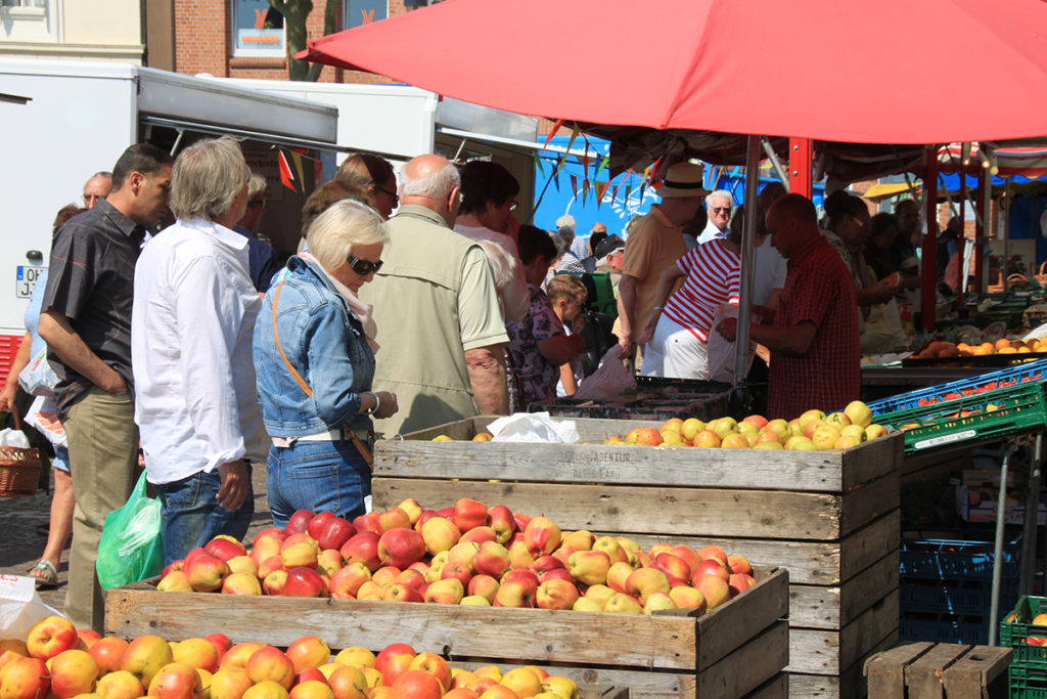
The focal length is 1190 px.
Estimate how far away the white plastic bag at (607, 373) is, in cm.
569.5
